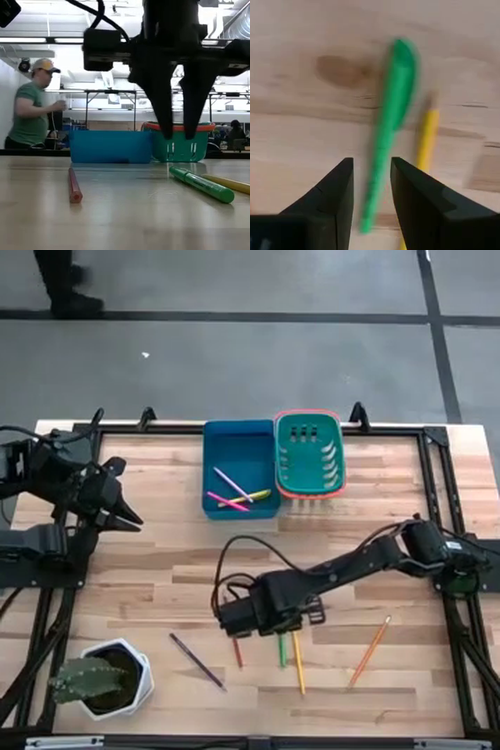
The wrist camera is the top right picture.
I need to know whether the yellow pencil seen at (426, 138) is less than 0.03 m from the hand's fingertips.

No.

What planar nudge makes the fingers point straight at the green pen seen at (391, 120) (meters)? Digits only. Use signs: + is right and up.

+0.012, +0.013

